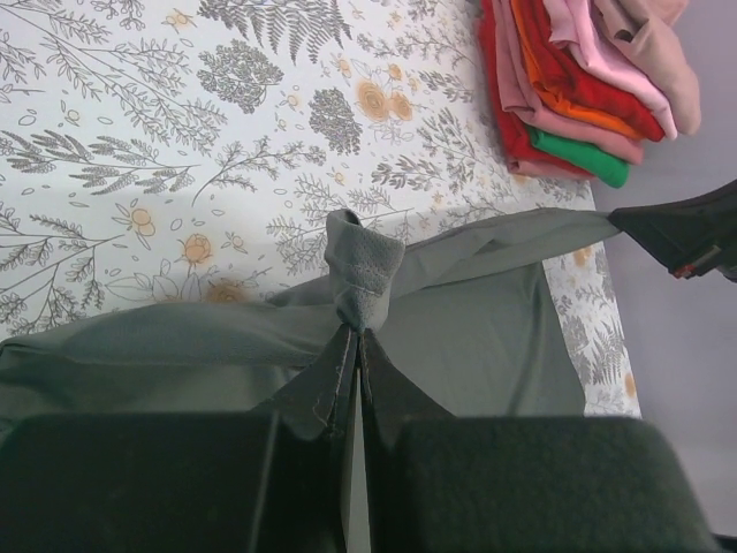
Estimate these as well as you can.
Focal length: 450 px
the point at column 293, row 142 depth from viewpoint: 36.1 centimetres
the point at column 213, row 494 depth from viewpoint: 3.0 centimetres
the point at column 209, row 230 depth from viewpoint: 30.1 centimetres
